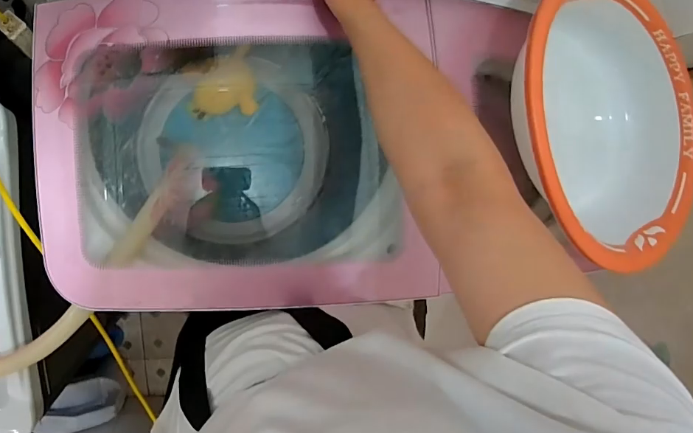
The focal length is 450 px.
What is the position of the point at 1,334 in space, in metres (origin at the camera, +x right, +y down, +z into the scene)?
(-0.450, 0.152, 0.457)

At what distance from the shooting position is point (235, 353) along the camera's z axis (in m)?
0.417

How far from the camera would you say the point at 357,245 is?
22.43 inches

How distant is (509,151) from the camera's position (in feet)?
1.837

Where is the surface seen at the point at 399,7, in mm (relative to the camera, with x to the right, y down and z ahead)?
(76, -251, 509)

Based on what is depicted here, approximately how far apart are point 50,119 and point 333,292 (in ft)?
1.209

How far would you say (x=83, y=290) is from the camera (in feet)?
1.375

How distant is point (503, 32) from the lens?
54.6cm

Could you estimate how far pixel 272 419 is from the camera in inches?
9.99

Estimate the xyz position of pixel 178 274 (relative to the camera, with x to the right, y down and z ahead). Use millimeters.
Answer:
(-185, 64, 474)

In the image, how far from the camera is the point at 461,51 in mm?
523

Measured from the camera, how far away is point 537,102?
421mm

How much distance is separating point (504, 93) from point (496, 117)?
0.038 m

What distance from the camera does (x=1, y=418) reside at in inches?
17.66
